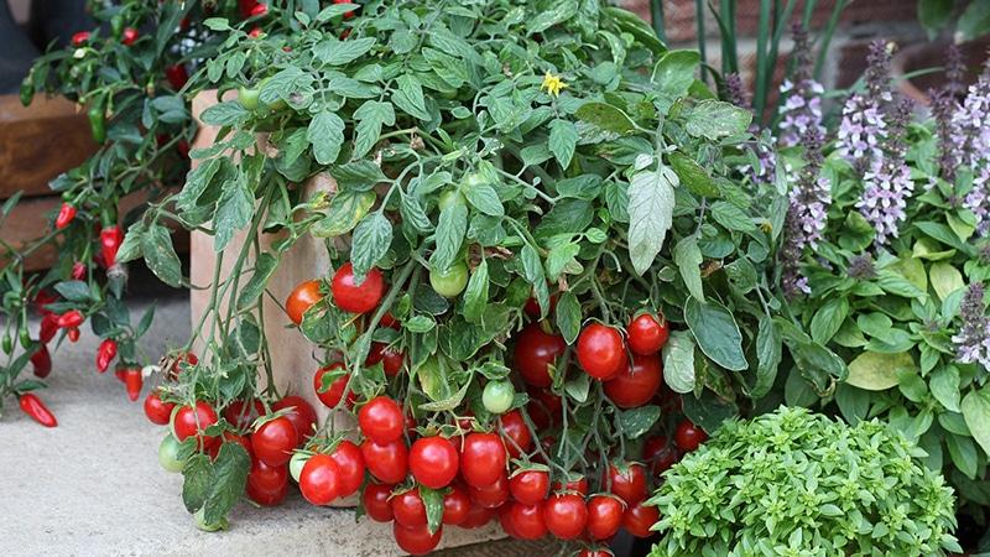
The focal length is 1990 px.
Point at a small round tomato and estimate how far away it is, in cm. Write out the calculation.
Pixel: (537, 354)
Edge pixels: (533, 385), (538, 323)
Apparent span = √((538 - 533)² + (385 - 323)²) = 62 px
Real span ≈ 3.0 cm
Distance from the camera = focal length · real span / apparent span = 1990 · 3.0 / 62 = 96.3 cm
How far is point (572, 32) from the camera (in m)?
1.045
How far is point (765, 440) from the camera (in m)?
0.925
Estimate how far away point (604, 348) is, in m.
0.922
